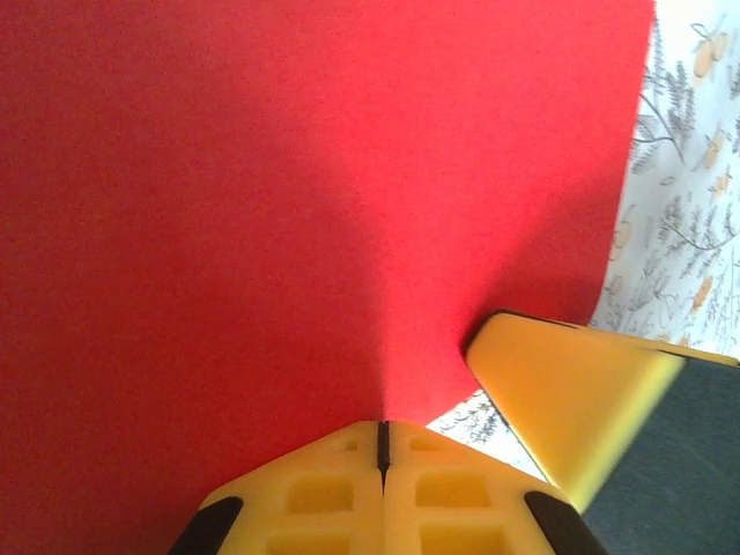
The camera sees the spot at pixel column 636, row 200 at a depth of 15 cm.
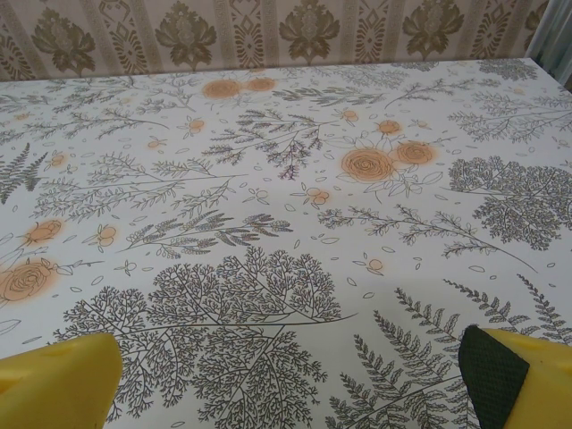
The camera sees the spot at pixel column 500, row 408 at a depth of 8 cm.
